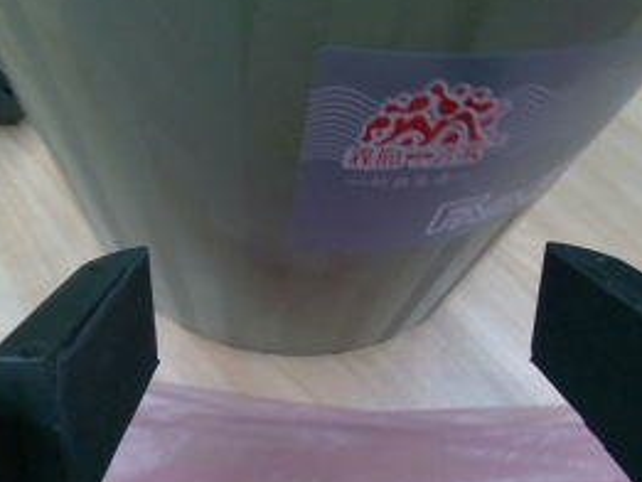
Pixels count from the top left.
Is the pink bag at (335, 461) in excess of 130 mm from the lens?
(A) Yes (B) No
A

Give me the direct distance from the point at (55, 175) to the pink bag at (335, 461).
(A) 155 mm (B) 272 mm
A

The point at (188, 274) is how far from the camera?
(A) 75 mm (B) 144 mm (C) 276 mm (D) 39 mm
B

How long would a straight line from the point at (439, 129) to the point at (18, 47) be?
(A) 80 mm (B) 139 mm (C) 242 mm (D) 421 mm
A

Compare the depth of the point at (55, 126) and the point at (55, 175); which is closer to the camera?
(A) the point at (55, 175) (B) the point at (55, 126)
B

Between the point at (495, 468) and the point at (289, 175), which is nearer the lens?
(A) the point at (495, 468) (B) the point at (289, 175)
B

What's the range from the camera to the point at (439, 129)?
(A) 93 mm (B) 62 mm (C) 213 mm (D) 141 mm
A

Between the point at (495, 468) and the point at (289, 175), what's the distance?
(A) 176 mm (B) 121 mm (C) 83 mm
B

